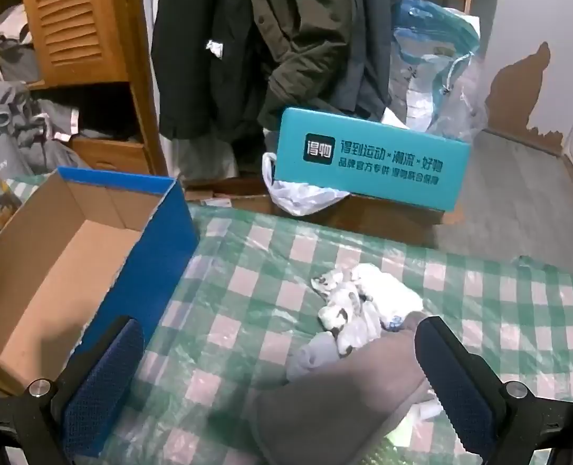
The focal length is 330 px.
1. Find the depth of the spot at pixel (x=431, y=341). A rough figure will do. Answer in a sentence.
The camera is separated from the spot at pixel (x=431, y=341) by 0.09 m.
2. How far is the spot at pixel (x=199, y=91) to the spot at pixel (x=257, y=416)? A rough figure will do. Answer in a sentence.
Taking depth into account, the spot at pixel (x=199, y=91) and the spot at pixel (x=257, y=416) are 0.58 m apart.
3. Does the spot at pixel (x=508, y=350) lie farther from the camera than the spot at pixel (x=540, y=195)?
no
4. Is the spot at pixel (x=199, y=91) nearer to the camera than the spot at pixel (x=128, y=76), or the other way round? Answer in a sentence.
Of the spot at pixel (x=199, y=91) and the spot at pixel (x=128, y=76), the one nearer the lens is the spot at pixel (x=199, y=91).
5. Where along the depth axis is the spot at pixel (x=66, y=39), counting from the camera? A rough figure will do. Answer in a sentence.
From where the picture was taken, the spot at pixel (x=66, y=39) is about 0.62 m away.
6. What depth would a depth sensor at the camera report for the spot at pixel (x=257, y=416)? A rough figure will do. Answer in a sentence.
The spot at pixel (x=257, y=416) is at a depth of 0.26 m.
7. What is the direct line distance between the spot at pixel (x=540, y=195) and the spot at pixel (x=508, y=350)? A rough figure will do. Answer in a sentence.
The actual distance between the spot at pixel (x=540, y=195) and the spot at pixel (x=508, y=350) is close to 1.17 m.
